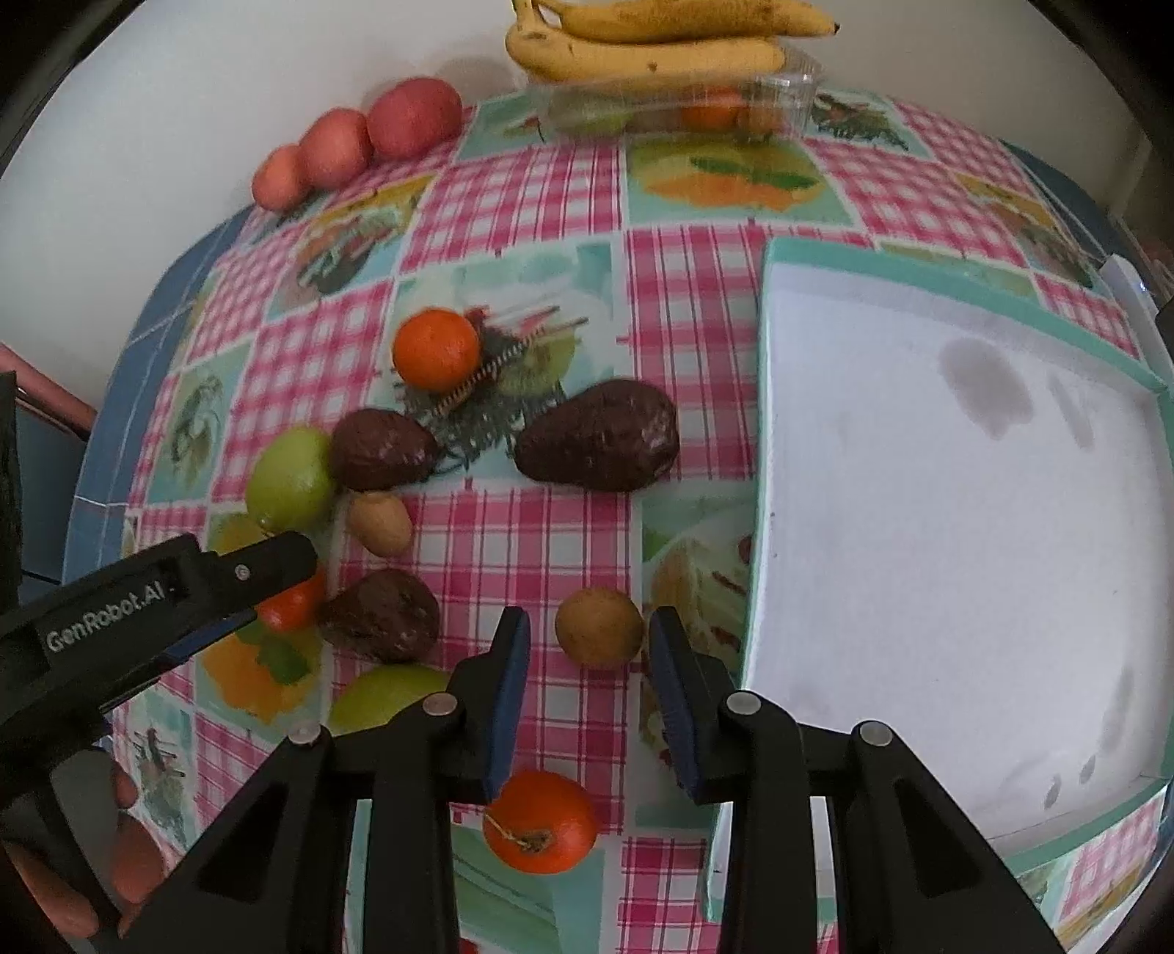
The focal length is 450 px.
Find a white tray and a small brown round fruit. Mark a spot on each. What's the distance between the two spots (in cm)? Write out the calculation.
White tray: at (954, 514), depth ≈ 12.3 cm
Small brown round fruit: at (599, 624), depth ≈ 12.3 cm
Difference across the image ≈ 13.4 cm
Depth difference = 12.3 - 12.3 = 0.0 cm
Total distance = √(difference across the image² + depth difference²) = √(13.4² + 0.0²) = 13.4 cm
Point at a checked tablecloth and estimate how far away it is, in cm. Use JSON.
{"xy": [529, 219], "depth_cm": 19.6}
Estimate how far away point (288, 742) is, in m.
0.061
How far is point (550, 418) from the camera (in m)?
0.142
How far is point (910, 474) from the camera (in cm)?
13.1
